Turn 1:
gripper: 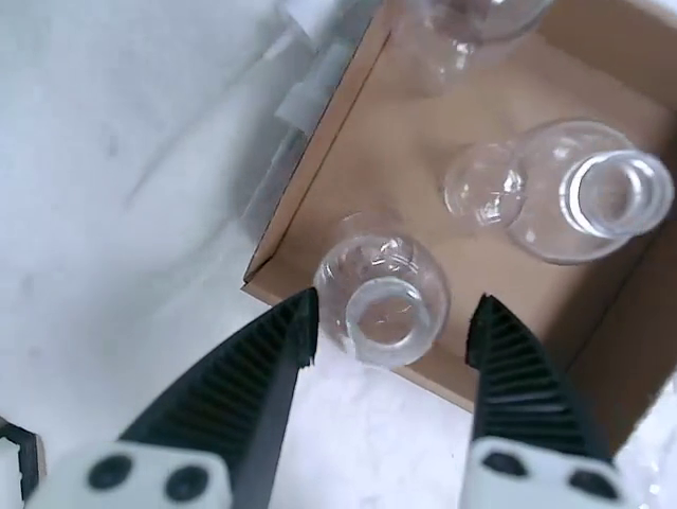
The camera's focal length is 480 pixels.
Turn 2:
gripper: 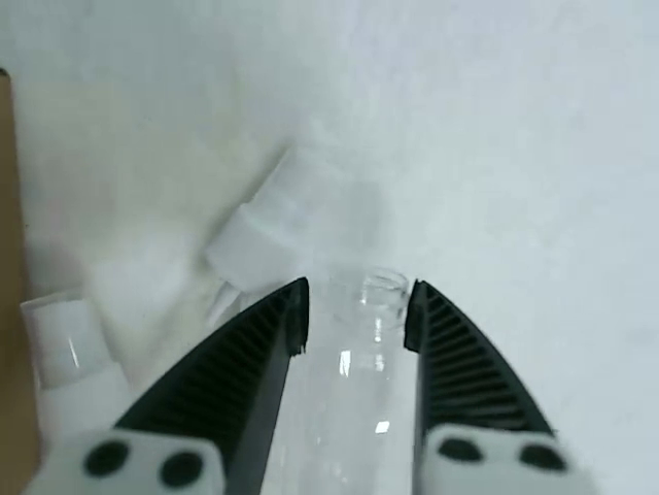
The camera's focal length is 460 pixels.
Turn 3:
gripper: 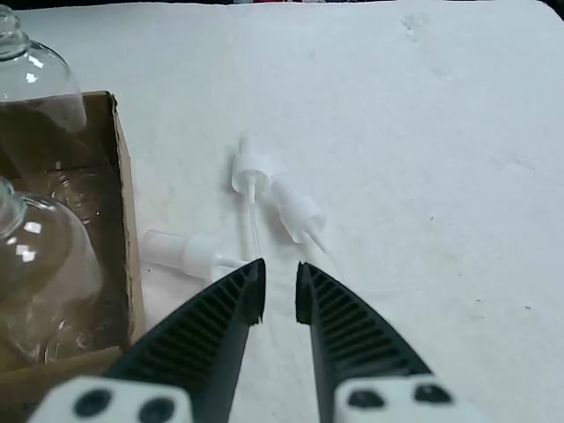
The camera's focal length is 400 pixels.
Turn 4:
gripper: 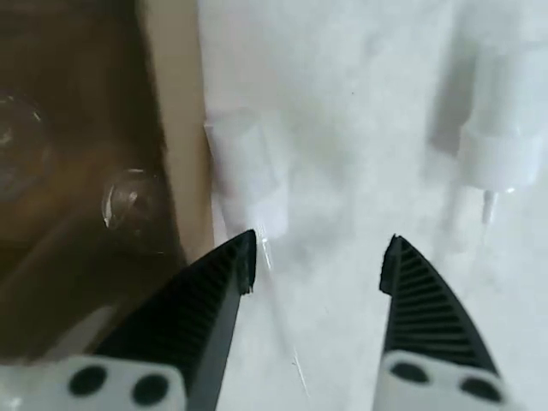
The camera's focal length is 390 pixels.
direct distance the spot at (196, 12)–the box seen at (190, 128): 37 millimetres
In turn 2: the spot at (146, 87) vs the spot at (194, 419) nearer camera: the spot at (194, 419)
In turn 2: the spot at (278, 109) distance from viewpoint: 138 millimetres
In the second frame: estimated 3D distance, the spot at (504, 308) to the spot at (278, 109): 96 millimetres
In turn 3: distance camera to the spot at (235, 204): 256 millimetres
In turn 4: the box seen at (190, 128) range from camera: 133 millimetres
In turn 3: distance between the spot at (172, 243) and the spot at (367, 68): 246 millimetres
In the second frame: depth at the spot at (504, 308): 154 millimetres
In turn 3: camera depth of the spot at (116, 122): 218 millimetres
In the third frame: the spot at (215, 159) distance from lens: 278 millimetres
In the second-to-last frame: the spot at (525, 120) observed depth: 334 millimetres
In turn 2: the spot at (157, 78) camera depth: 135 millimetres
